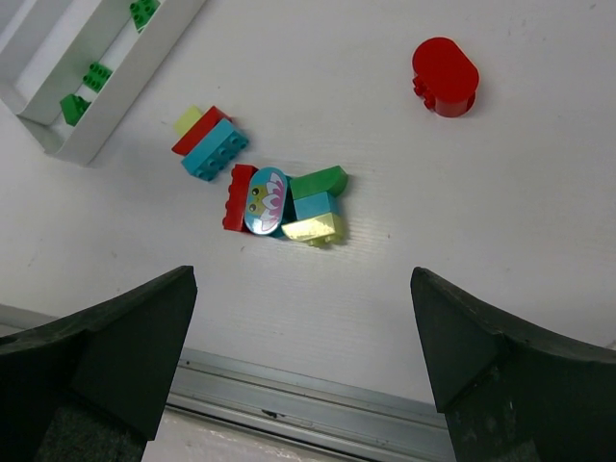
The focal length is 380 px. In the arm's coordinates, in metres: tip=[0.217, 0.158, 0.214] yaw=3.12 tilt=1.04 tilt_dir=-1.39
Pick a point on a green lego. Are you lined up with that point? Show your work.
Green lego: at (73, 105)
Going straight down, the gripper lands at: (385, 279)
Offset right in the picture ≈ -0.339 m
Offset up in the picture ≈ 0.196 m
Picture right, in the arm's axes = (cos(yaw), sin(yaw)) = (cos(3.12), sin(3.12)) = (-1.000, 0.022)
Picture up, in the arm's axes = (-sin(yaw), cos(yaw)) = (-0.022, -1.000)
Move = offset right · picture right + offset up · picture up = -0.339 · (-1.000, 0.022) + 0.196 · (-0.022, -1.000) = (0.335, -0.203) m
New position = tip + move = (0.217, 0.158) + (0.335, -0.203) = (0.552, -0.045) m
Distance to move = √(0.335² + (-0.203)²) = 0.392 m
Lined up (within 0.02 m)? 0.392 ≥ 0.02, so no
